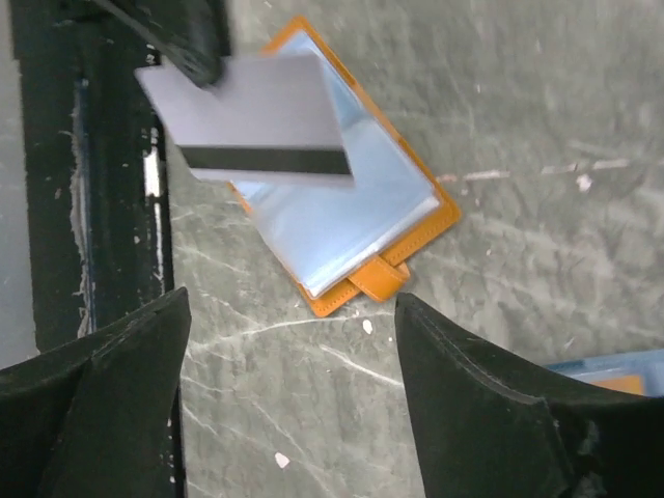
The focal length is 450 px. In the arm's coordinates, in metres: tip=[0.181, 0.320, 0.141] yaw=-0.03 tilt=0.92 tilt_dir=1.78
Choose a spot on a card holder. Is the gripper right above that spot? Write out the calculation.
Card holder: pixel (377, 277)
Spot straight below the gripper: (359, 281)
Offset right in the image ≈ 0.011 m
Offset up in the image ≈ 0.002 m
Image right, in the arm's axes = (cos(yaw), sin(yaw)) = (cos(-0.03), sin(-0.03)) = (1.000, -0.030)
Image up, in the arm's axes = (-sin(yaw), cos(yaw)) = (0.030, 1.000)
Move = offset right × image right + offset up × image up = 0.011 × (1.000, -0.030) + 0.002 × (0.030, 1.000) = (0.011, 0.002) m
Target = tip + move = (0.181, 0.320) + (0.011, 0.002) = (0.192, 0.322) m
Distance to move = √(0.011² + 0.002²) = 0.011 m
Lined up (within 0.02 m)? 0.011 < 0.02, so yes
